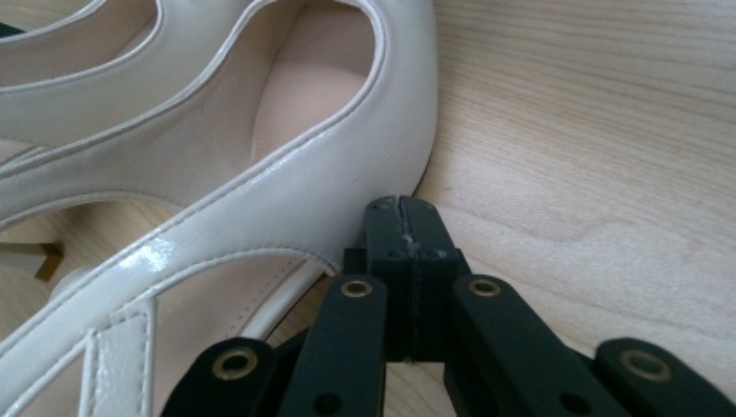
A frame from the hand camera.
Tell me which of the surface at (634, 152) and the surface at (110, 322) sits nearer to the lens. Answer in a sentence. In the depth comparison of the surface at (634, 152) and the surface at (110, 322), the closer one is the surface at (110, 322).
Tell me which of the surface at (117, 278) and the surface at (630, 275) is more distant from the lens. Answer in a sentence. Of the two, the surface at (117, 278) and the surface at (630, 275), the farther is the surface at (630, 275).
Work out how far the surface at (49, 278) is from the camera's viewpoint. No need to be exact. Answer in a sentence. Along the camera's viewing axis, the surface at (49, 278) is 190 millimeters out.
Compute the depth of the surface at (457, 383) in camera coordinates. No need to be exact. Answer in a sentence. The surface at (457, 383) appears at a camera distance of 73 millimeters.
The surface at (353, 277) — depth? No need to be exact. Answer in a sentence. Along the camera's viewing axis, the surface at (353, 277) is 74 millimeters out.
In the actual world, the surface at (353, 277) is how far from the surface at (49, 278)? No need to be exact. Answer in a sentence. Measured in 3D, the distance from the surface at (353, 277) to the surface at (49, 278) is 198 millimeters.
